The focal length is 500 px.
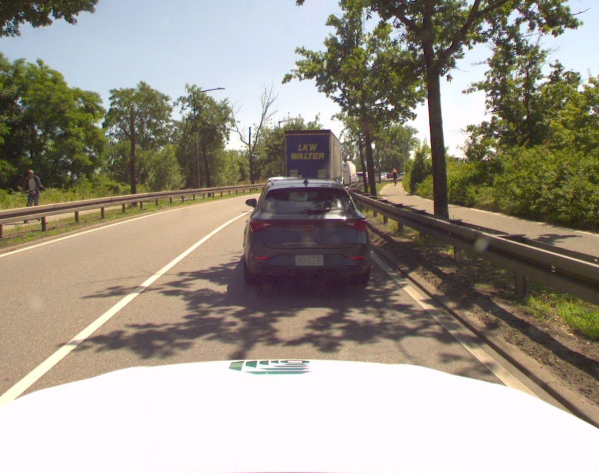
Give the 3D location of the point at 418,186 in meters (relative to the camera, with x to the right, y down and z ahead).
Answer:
(6.63, -2.94, 28.88)

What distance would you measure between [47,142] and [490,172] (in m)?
36.1

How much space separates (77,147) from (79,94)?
254 inches

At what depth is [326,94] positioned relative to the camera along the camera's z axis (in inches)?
884

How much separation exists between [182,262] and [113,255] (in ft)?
5.55

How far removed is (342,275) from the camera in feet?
20.1

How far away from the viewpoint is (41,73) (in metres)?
35.9

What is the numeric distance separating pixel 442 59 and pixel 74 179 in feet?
109

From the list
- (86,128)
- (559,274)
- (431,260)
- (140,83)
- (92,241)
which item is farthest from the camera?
(140,83)

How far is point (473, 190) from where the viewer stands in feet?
58.2

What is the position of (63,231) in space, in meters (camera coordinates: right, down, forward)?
(-6.27, -0.13, 12.77)

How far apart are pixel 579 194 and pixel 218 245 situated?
801cm

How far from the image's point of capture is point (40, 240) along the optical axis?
11.3m

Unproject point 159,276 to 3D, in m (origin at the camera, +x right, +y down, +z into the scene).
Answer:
(-2.11, 0.58, 7.39)

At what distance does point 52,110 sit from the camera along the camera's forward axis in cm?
3574

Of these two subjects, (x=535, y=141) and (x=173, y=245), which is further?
(x=535, y=141)

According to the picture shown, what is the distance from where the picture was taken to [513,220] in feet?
42.4

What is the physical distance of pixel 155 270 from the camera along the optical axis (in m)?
7.85

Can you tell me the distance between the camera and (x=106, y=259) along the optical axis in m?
8.94

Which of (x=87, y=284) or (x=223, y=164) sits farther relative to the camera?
(x=223, y=164)

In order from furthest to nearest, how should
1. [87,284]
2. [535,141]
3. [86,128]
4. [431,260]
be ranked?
[86,128], [535,141], [431,260], [87,284]

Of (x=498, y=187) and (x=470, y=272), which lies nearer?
(x=470, y=272)

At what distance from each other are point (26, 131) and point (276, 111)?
2088 cm
